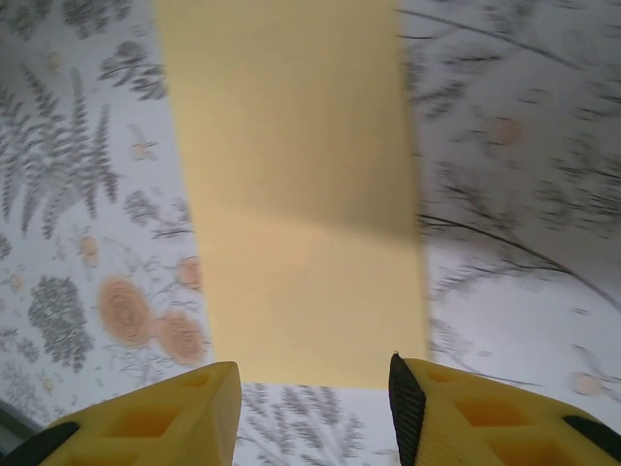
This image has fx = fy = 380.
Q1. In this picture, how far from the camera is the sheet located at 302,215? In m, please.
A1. 0.157 meters

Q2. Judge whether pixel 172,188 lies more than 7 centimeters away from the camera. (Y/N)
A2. Y

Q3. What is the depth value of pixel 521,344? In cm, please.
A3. 13.2 centimeters

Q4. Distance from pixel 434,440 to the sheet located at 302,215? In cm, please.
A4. 10.4 centimeters

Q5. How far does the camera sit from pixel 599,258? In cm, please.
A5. 11.9 centimeters

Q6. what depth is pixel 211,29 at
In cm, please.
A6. 15.9 centimeters

